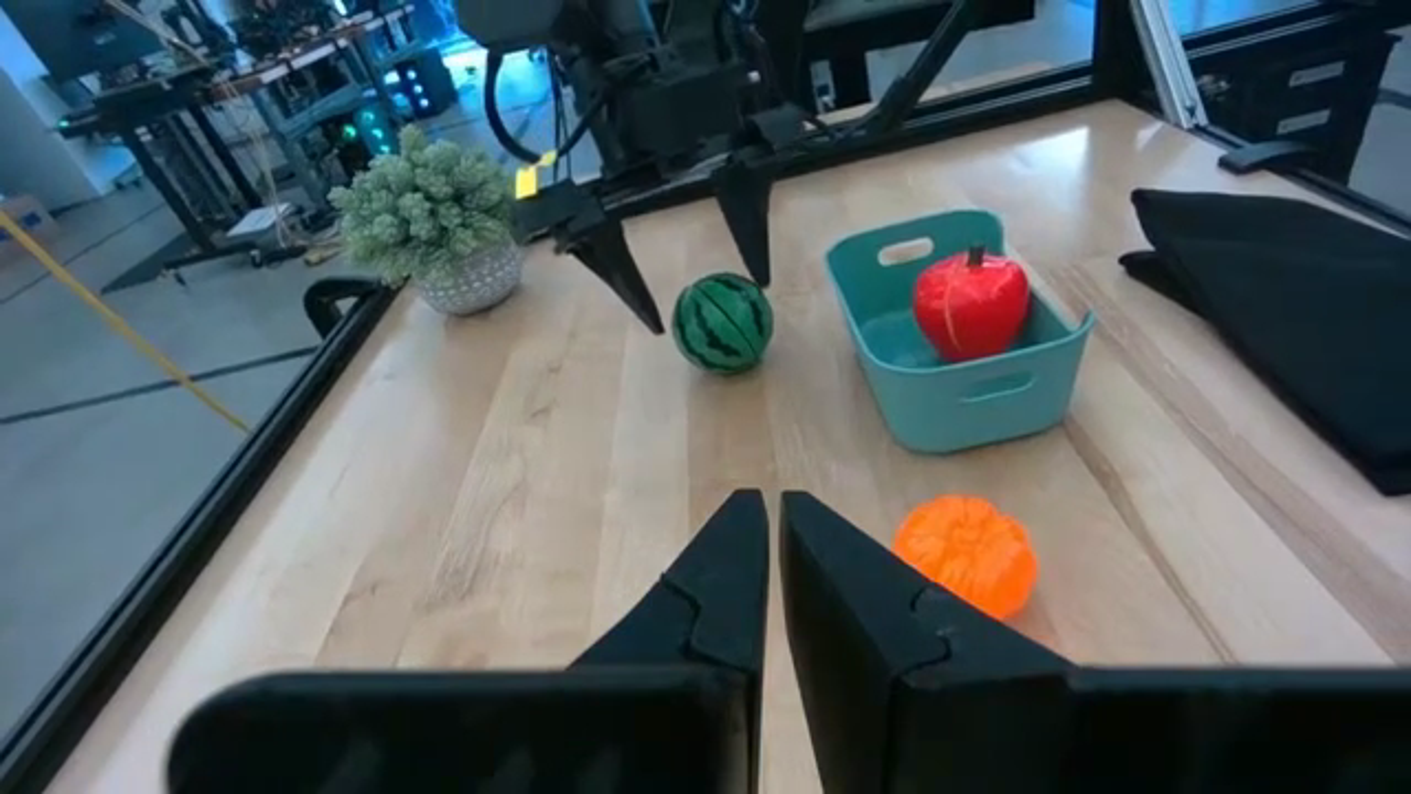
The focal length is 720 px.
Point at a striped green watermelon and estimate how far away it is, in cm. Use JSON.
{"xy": [722, 318], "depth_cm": 42.1}
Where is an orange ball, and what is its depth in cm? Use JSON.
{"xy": [962, 541], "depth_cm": 26.2}
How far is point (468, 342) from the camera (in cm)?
58.3
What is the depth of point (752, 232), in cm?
43.3
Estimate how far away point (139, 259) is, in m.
4.364
